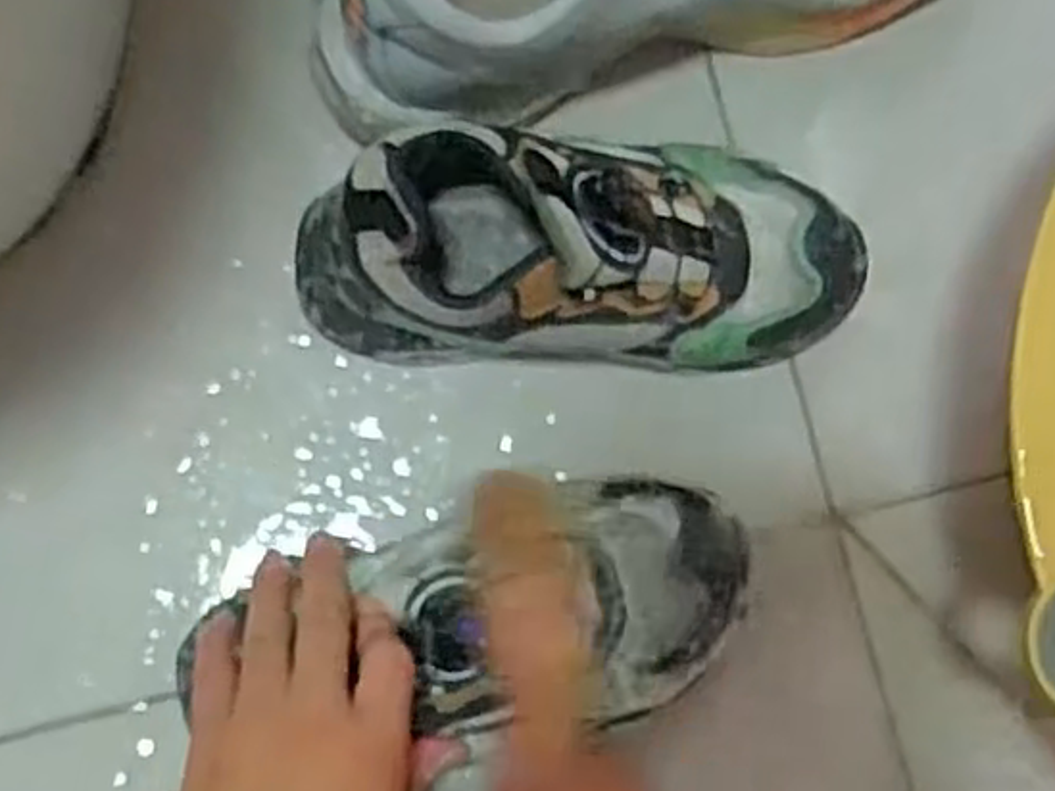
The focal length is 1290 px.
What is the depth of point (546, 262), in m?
0.451
